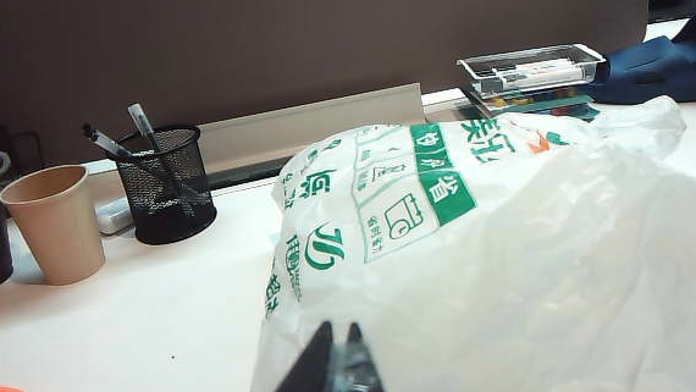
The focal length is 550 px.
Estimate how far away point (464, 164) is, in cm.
32.2
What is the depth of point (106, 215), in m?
0.597
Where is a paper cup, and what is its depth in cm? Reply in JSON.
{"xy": [56, 220], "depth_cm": 49.1}
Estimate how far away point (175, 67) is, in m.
0.728
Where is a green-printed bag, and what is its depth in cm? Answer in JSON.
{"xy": [517, 254], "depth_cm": 27.1}
